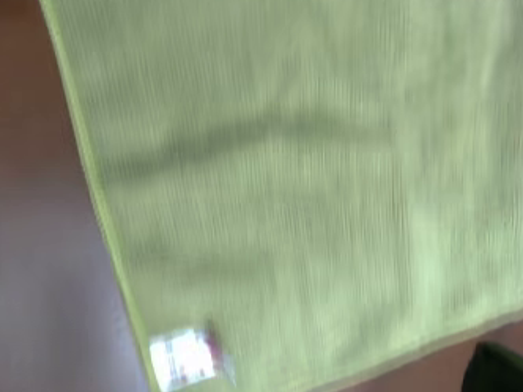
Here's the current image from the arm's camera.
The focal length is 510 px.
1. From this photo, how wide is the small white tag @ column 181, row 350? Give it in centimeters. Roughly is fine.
Around 3 centimeters
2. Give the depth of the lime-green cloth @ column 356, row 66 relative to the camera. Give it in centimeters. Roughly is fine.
Around 23 centimeters
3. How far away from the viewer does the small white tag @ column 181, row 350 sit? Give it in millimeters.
Around 245 millimeters
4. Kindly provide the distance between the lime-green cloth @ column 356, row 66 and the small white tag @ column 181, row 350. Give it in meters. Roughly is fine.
Around 0.15 meters
